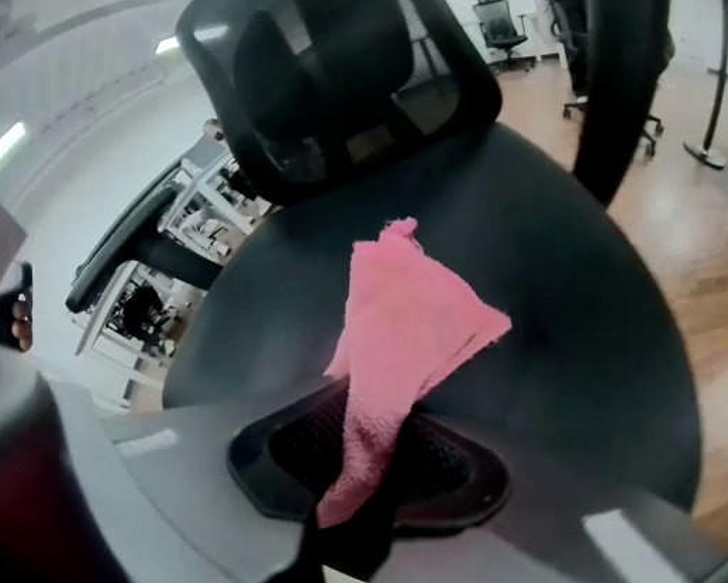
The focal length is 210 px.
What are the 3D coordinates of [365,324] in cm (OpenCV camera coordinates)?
(0.1, 1.5, 9.3)

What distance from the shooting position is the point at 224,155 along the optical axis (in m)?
1.366

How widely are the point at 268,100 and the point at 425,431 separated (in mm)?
451

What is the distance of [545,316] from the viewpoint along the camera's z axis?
71 mm

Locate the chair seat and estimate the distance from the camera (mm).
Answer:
(573,300), 66 mm

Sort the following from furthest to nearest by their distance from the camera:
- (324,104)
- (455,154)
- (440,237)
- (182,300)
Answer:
(182,300), (324,104), (455,154), (440,237)

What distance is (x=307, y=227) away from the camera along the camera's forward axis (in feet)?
0.927

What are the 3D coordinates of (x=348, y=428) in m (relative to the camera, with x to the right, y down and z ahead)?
(-0.007, 0.058, 0.082)

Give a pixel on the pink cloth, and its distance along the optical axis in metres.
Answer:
[409, 323], 0.086 metres

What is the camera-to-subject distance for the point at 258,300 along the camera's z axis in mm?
223

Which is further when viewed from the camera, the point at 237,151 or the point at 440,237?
the point at 237,151

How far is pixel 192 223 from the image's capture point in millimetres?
2252

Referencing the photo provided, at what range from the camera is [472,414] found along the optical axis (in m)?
0.077

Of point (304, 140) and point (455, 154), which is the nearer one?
point (455, 154)

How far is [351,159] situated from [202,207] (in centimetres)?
302.3

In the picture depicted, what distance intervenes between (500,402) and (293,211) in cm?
39.5

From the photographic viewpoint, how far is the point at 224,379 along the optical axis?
17.5 cm

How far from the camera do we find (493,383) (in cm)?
7.1

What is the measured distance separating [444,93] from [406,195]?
185 mm
